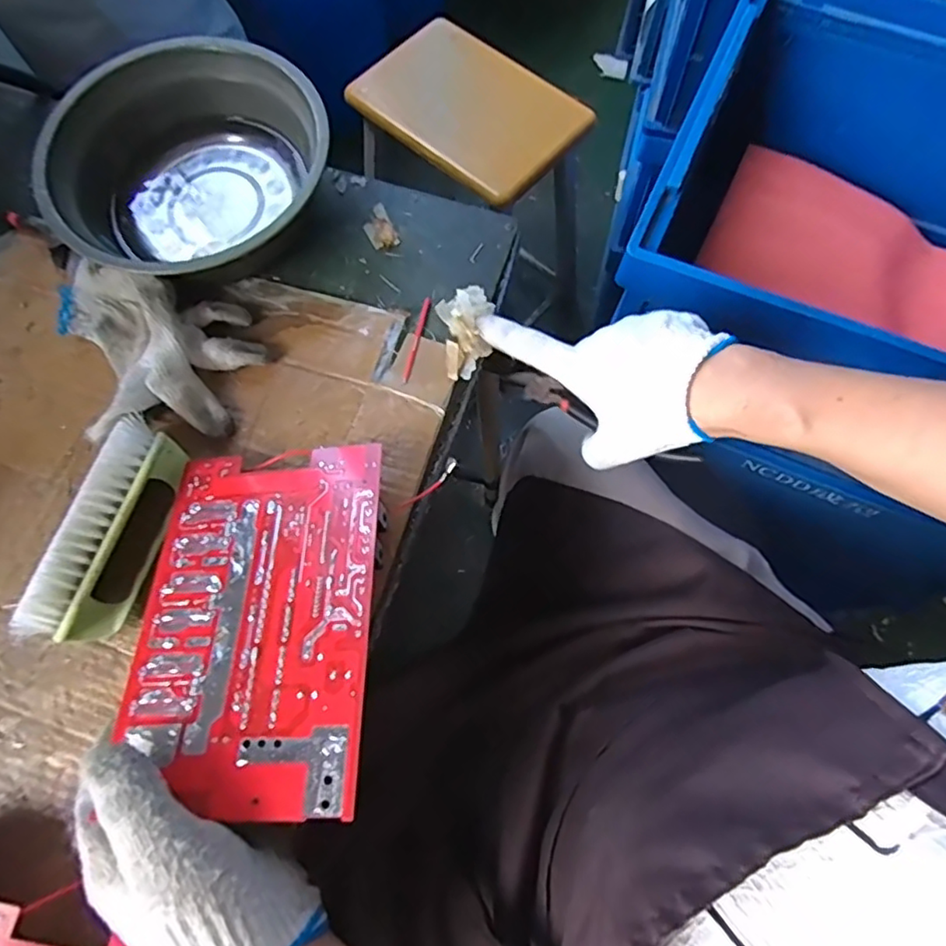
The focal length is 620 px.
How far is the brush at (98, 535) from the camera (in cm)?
37.3
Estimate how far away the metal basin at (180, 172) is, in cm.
43.7
